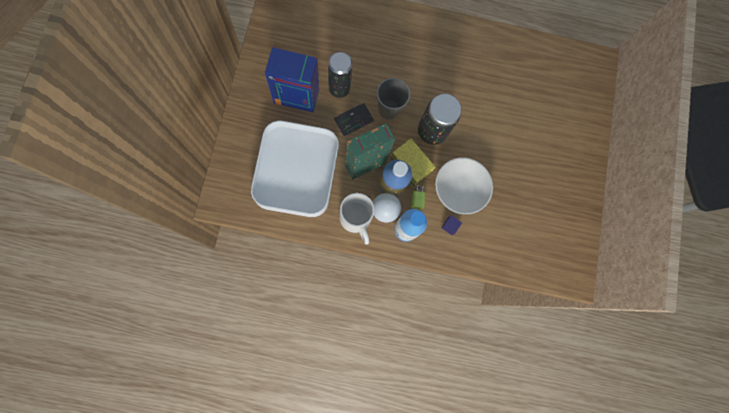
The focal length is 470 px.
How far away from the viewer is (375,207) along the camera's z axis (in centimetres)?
106.2

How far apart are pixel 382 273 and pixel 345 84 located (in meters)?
1.008

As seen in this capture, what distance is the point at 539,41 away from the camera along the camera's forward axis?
48.44 inches

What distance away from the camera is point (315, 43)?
3.893ft

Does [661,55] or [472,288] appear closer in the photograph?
[661,55]

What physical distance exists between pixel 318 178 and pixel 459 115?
1.155ft

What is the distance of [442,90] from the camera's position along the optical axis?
1185mm

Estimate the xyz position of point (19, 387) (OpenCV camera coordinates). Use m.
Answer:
(-1.279, 0.670, 1.756)

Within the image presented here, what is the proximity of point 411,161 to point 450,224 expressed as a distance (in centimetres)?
17.3

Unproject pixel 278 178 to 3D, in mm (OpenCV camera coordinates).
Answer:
(-202, -65, 1110)

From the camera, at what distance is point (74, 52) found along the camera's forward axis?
0.785 metres

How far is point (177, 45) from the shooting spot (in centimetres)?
116.6

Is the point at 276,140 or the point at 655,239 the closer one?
the point at 655,239

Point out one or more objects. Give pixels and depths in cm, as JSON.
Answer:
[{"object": "box", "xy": [292, 79], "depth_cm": 99.5}, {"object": "can", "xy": [339, 74], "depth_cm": 103.7}, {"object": "plug", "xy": [418, 199], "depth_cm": 110.0}, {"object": "cup", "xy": [392, 97], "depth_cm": 115.7}]

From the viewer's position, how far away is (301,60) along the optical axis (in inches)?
39.46

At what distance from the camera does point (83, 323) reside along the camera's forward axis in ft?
5.954

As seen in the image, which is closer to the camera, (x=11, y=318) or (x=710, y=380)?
(x=11, y=318)

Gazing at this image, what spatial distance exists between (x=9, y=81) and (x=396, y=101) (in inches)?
70.18
